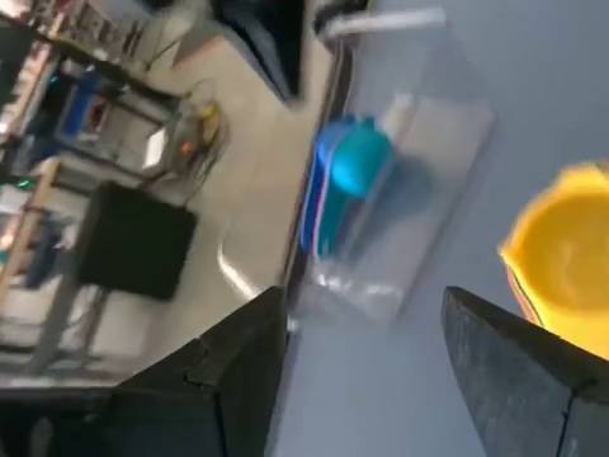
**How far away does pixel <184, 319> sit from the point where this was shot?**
Roughly 225.6 centimetres from the viewpoint.

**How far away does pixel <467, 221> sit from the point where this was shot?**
Roughly 31.2 centimetres from the viewpoint.

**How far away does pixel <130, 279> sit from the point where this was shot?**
Roughly 237.8 centimetres from the viewpoint.

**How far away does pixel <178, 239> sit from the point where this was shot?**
Roughly 252.3 centimetres from the viewpoint.

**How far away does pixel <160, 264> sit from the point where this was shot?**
Roughly 246.4 centimetres from the viewpoint.

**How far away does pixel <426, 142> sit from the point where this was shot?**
Roughly 36.6 centimetres from the viewpoint.

